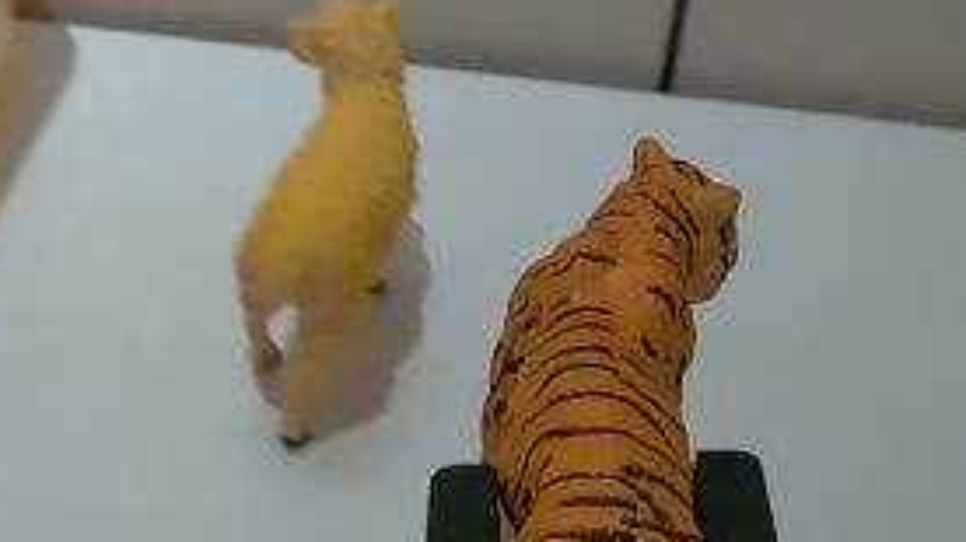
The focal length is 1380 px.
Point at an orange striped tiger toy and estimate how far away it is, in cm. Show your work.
Position in the image: (603, 407)
Opposite edges: (485, 460), (692, 473)
Apparent size = √((692 − 485)² + (473 − 460)²) = 207 px
Physical size ≈ 2.6 cm
Distance = focal length × physical size / apparent size = 1380 × 2.6 / 207 = 17.3 cm
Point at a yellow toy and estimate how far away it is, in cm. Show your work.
Position in the image: (330, 204)
Opposite edges: (262, 202), (407, 240)
Apparent size = √((407 − 262)² + (240 − 202)²) = 150 px
Physical size ≈ 3.1 cm
Distance = focal length × physical size / apparent size = 1380 × 3.1 / 150 = 28.5 cm
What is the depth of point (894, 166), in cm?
41.0
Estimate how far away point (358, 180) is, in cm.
27.8
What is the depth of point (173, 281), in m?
0.325
